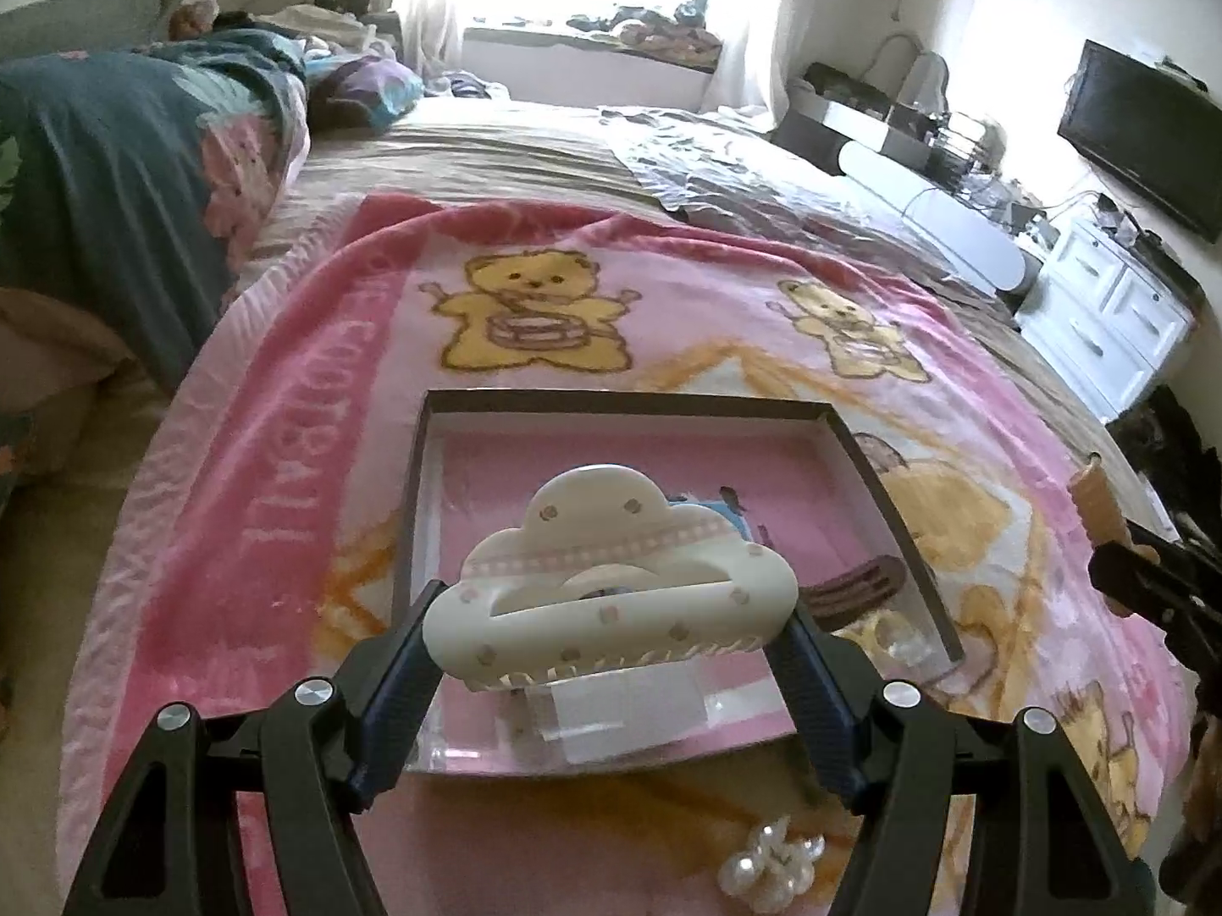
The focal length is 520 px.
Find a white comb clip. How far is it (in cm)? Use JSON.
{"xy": [612, 576], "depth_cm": 10.4}
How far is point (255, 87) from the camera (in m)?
0.314
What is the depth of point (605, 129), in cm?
112.3
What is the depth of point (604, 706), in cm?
21.5
